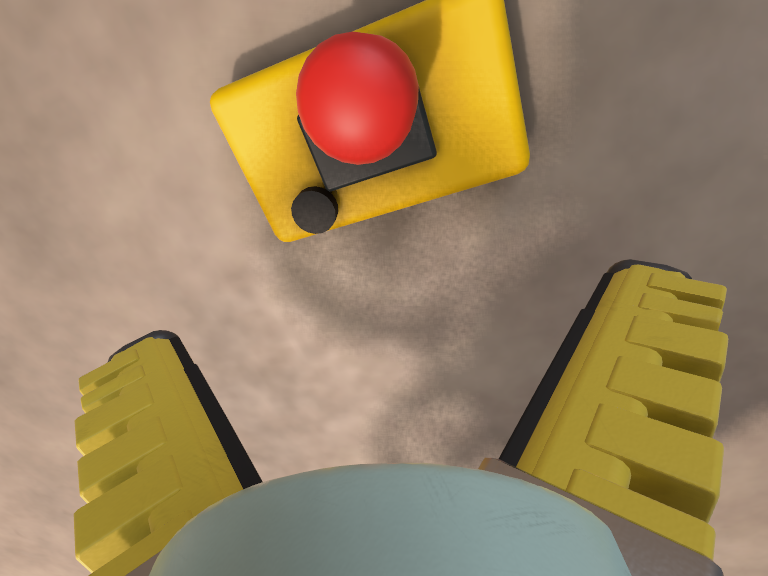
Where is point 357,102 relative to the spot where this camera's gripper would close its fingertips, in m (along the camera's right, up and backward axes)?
(-0.016, 0.115, -0.103)

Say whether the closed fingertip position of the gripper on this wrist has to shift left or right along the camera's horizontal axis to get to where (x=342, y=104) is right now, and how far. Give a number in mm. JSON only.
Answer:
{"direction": "left", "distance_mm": 24}

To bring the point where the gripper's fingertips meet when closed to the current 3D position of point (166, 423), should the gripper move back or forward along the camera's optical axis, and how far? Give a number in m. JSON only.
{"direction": "back", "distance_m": 0.037}

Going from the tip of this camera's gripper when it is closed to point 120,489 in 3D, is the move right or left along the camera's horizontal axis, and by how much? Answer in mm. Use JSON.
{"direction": "left", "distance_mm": 46}

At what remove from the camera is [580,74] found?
307mm

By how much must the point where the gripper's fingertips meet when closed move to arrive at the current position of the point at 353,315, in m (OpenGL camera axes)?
(-0.035, -0.015, -0.325)

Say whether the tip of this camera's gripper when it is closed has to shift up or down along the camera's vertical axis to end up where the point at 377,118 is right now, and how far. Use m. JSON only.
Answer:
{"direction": "up", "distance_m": 0.108}

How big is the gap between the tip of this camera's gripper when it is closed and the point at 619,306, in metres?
0.058

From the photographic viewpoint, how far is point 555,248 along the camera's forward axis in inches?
14.98

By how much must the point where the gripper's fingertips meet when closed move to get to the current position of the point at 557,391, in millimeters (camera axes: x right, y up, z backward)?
(29, -3, 45)

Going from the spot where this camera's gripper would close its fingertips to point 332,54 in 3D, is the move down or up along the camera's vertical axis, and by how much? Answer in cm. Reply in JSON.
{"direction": "up", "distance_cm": 13.8}

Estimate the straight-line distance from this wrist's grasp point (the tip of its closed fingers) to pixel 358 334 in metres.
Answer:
0.342

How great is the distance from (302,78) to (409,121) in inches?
2.51

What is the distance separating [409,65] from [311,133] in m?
0.071

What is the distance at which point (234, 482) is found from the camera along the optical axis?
6.8 cm

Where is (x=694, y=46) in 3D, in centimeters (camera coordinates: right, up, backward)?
(22.2, 17.2, -29.2)

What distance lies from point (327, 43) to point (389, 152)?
2.58 inches

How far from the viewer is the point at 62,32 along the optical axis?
1.074 feet

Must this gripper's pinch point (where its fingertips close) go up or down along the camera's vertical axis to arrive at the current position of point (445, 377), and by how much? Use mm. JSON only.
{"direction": "down", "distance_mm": 89}

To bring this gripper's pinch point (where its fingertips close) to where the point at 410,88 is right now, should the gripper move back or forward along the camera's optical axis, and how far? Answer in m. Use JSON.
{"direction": "forward", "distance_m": 0.109}
